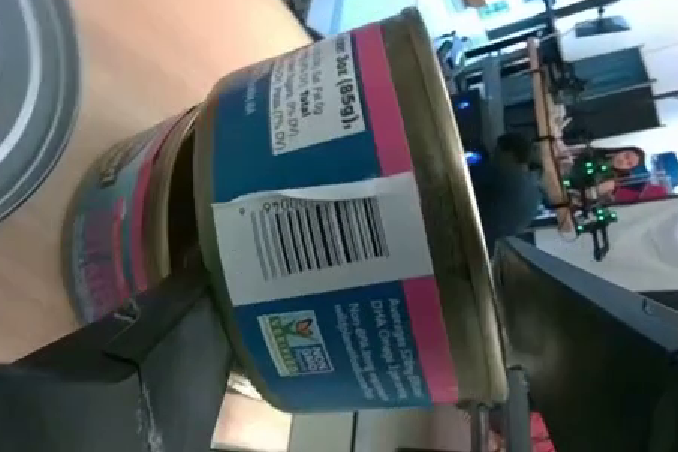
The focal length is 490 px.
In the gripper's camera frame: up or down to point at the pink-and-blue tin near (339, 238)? up
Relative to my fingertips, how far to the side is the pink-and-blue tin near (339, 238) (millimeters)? left 10
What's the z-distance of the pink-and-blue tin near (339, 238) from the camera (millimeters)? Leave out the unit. 79
